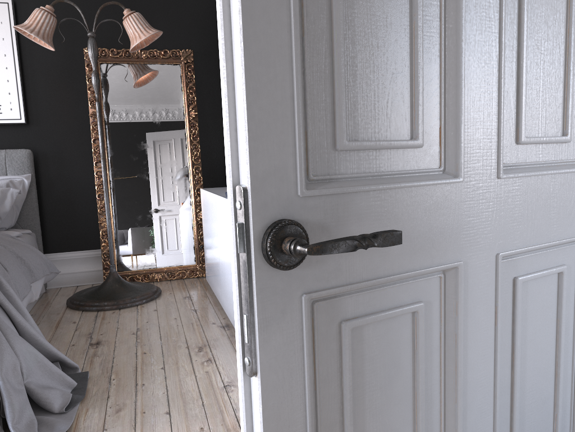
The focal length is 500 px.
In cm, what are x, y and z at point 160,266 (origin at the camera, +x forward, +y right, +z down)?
(479, -122, 39)

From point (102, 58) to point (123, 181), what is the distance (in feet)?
3.76

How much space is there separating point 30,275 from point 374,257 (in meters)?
3.28

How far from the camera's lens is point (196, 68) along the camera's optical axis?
16.0ft

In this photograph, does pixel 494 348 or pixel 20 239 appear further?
pixel 20 239

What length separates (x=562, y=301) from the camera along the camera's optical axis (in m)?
1.22

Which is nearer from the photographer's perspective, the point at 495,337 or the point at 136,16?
the point at 495,337

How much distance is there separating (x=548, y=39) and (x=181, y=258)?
4132mm

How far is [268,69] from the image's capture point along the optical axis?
0.73 meters

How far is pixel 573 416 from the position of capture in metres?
1.31

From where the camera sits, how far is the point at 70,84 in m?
4.56

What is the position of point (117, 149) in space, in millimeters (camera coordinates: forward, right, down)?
(4647, -1585, -709)

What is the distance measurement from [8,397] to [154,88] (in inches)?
131

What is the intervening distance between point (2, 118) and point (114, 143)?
3.12 ft

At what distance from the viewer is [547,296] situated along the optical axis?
1.20m

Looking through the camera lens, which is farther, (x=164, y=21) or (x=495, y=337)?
(x=164, y=21)

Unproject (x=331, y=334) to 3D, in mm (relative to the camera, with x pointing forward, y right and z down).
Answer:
(863, 76, 188)

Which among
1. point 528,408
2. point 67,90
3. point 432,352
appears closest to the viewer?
point 432,352

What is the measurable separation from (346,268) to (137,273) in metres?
4.17

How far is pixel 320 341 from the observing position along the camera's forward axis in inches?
33.5

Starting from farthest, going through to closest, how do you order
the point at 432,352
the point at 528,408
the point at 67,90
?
the point at 67,90
the point at 528,408
the point at 432,352

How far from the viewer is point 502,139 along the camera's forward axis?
102cm

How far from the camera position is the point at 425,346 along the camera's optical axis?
3.25ft
